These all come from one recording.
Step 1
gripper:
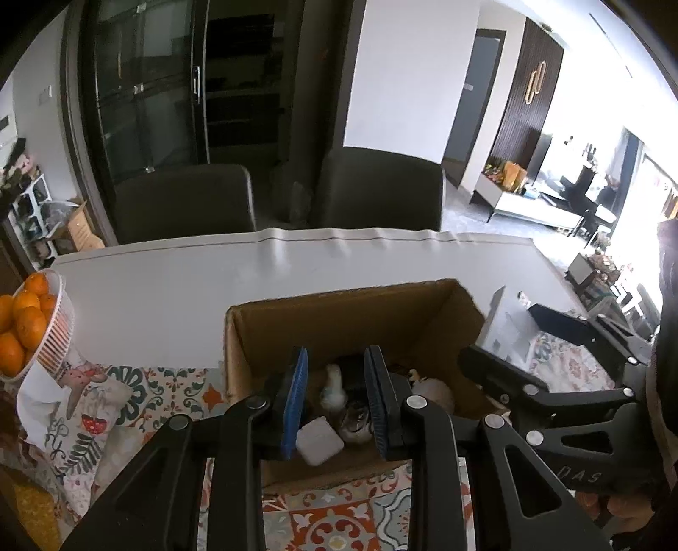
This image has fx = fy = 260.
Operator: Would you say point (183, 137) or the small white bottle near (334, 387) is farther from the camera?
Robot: Point (183, 137).
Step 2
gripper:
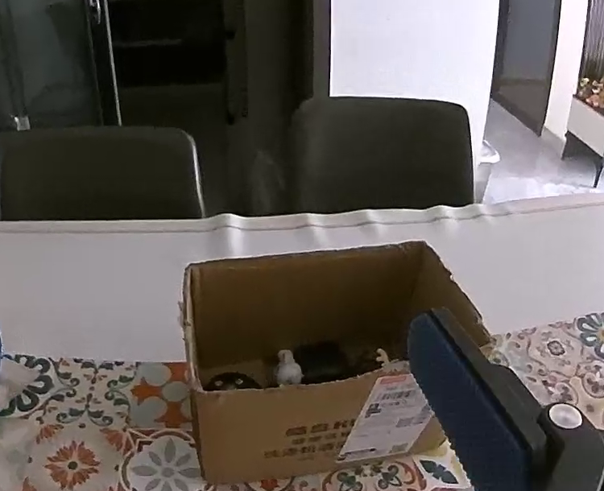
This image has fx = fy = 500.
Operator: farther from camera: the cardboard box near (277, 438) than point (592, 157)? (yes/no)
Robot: No.
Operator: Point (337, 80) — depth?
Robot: Approx. 153.8 centimetres.
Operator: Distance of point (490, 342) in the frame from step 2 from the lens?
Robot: Approx. 37.7 centimetres.
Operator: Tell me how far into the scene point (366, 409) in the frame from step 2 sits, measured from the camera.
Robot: Approx. 37.9 centimetres.
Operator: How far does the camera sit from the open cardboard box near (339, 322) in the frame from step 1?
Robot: Approx. 26.1 centimetres.
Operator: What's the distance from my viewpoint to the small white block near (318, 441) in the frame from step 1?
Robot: Approx. 23.9 centimetres.
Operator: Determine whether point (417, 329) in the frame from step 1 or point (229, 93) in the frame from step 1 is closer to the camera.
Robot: Point (417, 329) in the frame from step 1.
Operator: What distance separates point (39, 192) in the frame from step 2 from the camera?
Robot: Approx. 77.7 centimetres.
